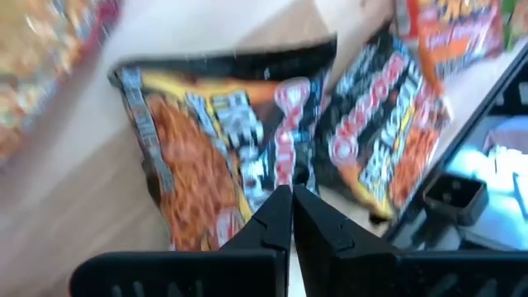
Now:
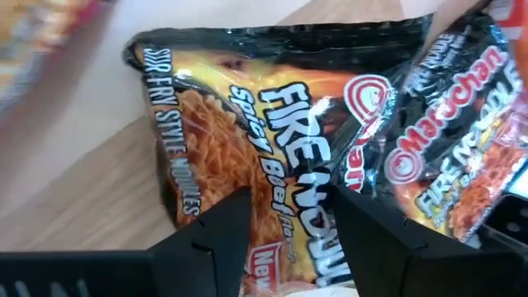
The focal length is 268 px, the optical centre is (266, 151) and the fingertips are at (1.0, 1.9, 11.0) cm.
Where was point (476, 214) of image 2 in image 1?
[410, 185]
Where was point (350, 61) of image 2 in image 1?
[279, 73]
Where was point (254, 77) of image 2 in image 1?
[205, 87]
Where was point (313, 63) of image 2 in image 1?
[251, 76]
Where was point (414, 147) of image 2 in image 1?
[349, 133]
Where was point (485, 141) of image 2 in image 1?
[406, 125]
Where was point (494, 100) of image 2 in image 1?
[405, 93]
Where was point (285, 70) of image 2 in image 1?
[229, 81]
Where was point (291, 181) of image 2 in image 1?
[234, 157]
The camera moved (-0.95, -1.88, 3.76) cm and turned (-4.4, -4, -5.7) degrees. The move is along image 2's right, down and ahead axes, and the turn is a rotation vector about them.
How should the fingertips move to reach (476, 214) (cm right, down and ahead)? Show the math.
Same point in image 1: (410, 185)
Lens distortion: small
Without the rotation = (410, 185) rotated by (4.4, 4, 5.7) degrees = (430, 181)
Parallax in x = 430 - 476 = -46 px
Pixels from centre = 430 - 266 = 164 px
Depth = (focal length * move right - pixels from centre * move ahead) / parallax = (268 * (-0.95) - 164 * 3.76) / (-46) = (-254.6 - 616.64) / (-46) = -871.24 / (-46) = 18.9 cm
Right of the camera: about 15.0 cm
Down from the camera: about 4.5 cm
From the fingertips = (right, down, depth) - fingertips = (15.0, 4.5, 18.9) - (1.0, 1.9, 11.0) = (14.0, 2.6, 7.9) cm
Is that point where the fingertips would close? no
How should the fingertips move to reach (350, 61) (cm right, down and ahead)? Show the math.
Same point in image 1: (279, 73)
Lens distortion: small
Without the rotation = (279, 73) rotated by (4.4, 4, 5.7) degrees = (307, 52)
Parallax in x = 307 - 350 = -43 px
Pixels from centre = 307 - 266 = 41 px
Depth = (focal length * move right - pixels from centre * move ahead) / parallax = (268 * (-0.95) - 41 * 3.76) / (-43) = (-254.6 - 154.16) / (-43) = -408.76 / (-43) = 9.5 cm
Right of the camera = (x - centre x) * depth / focal length = (350 - 266) * 9.5 / 268 = 3.0 cm
Down from the camera = (y - centre y) * depth / focal length = (61 - 151) * 9.5 / 268 = -3.2 cm
From the fingertips = (right, down, depth) - fingertips = (3.0, -3.2, 9.5) - (1.0, 1.9, 11.0) = (2.0, -5.1, -1.5) cm
Is that point where the fingertips would close? no
